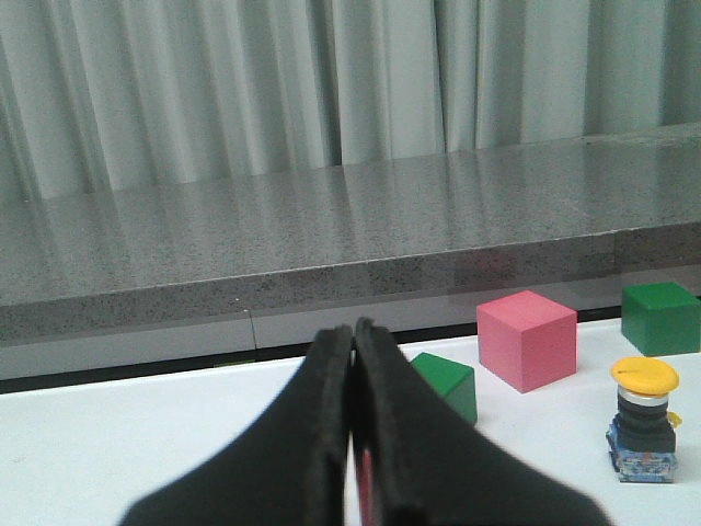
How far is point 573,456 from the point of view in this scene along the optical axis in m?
0.388

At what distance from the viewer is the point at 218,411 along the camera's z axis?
490 mm

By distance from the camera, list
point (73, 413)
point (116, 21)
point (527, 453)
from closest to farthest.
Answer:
point (527, 453), point (73, 413), point (116, 21)

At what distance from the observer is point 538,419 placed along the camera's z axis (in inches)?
16.92

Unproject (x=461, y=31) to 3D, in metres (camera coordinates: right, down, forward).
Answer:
(0.220, -0.414, 1.078)

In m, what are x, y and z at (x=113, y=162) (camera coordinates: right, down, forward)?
(-0.494, -0.158, 1.122)

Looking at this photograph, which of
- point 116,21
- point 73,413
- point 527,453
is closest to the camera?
point 527,453

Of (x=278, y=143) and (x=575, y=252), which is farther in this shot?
(x=278, y=143)

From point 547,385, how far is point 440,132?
2.505ft

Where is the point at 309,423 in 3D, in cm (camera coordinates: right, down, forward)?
(-0.6, 2.7, 7.8)

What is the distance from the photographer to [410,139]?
114.6cm

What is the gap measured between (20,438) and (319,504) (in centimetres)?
53.6

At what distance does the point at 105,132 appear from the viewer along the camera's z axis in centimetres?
110.1

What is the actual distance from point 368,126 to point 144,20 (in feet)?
1.608

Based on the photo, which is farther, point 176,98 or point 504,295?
point 176,98

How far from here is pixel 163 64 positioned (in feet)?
3.512

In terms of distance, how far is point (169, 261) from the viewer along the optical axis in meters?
0.614

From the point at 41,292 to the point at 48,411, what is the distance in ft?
0.402

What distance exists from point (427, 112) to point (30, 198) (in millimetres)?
875

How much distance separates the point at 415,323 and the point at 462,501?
51.4 cm

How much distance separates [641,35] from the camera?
44.04 inches

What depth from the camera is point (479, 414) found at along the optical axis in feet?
1.459

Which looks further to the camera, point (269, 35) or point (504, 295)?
point (269, 35)
